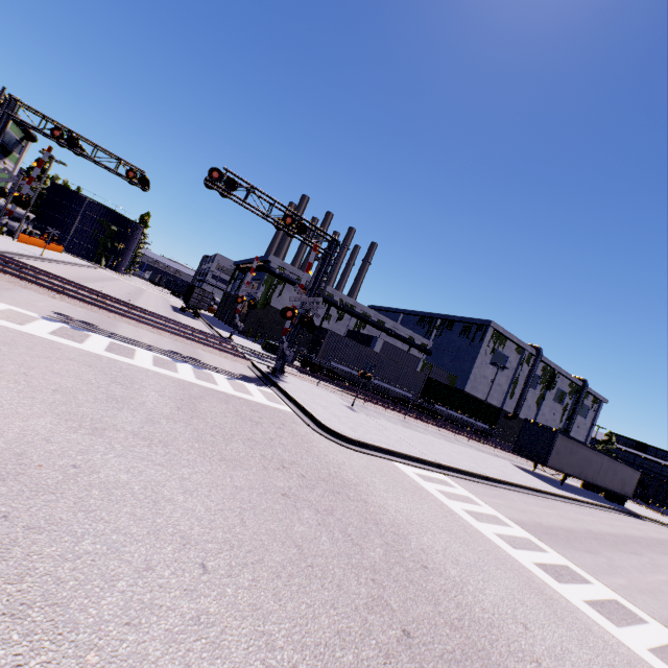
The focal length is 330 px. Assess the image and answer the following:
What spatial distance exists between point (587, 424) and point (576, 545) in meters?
71.5

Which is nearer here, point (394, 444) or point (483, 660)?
point (483, 660)

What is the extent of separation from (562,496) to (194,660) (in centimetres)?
2405

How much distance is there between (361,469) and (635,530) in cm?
2220

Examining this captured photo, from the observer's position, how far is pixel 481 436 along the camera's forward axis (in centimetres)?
4303

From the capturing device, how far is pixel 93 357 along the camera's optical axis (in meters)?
9.09

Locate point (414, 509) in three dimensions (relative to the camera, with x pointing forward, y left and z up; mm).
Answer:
(8008, -1939, -4217)

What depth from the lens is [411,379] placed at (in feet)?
108

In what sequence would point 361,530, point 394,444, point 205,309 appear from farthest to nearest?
point 205,309 > point 394,444 > point 361,530

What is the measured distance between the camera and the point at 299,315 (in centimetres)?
1838

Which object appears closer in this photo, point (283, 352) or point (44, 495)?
point (44, 495)

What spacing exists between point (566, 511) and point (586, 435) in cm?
6574

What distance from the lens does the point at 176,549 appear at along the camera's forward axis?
145 inches

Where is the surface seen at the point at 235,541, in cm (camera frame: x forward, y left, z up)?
(423, 125, -262)

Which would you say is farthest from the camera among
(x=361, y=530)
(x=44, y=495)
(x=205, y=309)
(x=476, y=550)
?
(x=205, y=309)

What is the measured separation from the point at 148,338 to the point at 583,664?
53.8ft

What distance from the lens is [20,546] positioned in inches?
117

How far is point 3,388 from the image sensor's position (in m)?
5.50

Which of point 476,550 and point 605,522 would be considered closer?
point 476,550

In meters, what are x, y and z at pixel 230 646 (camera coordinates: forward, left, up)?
(2.88, 0.90, -2.70)

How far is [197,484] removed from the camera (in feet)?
16.8

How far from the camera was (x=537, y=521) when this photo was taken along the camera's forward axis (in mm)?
12031

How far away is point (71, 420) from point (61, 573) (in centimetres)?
325
